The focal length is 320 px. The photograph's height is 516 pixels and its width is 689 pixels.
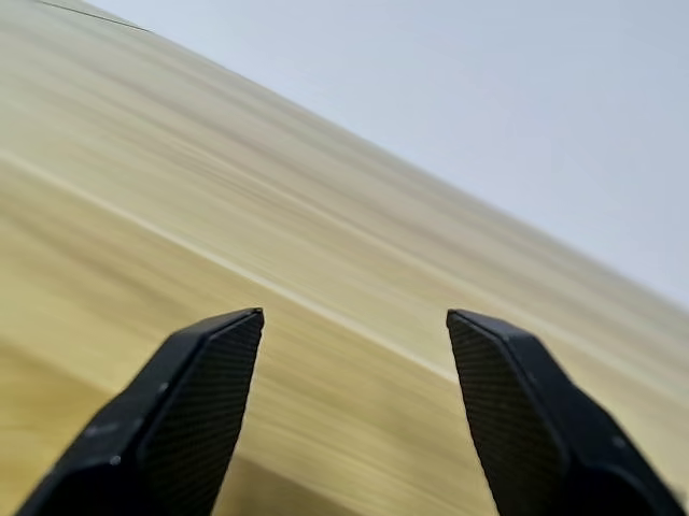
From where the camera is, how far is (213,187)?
0.230 metres

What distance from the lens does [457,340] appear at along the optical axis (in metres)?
0.092

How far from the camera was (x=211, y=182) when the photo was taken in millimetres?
233

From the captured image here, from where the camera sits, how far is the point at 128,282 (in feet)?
0.476

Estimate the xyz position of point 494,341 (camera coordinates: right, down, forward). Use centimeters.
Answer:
(3.1, 1.3, 7.1)

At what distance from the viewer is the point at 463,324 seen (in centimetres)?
8.6

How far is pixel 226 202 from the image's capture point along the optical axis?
8.75 inches

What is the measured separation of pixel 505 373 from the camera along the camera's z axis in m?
0.066

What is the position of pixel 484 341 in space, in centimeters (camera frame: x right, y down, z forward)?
(3.1, 1.4, 7.5)

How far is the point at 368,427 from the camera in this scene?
4.99 inches

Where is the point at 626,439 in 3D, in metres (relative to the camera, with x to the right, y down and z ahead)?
(0.048, 0.028, 0.056)

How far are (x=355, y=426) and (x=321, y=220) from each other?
0.167m

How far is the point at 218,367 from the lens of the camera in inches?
2.83

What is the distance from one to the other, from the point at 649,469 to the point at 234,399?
0.278ft

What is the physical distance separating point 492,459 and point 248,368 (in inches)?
2.56
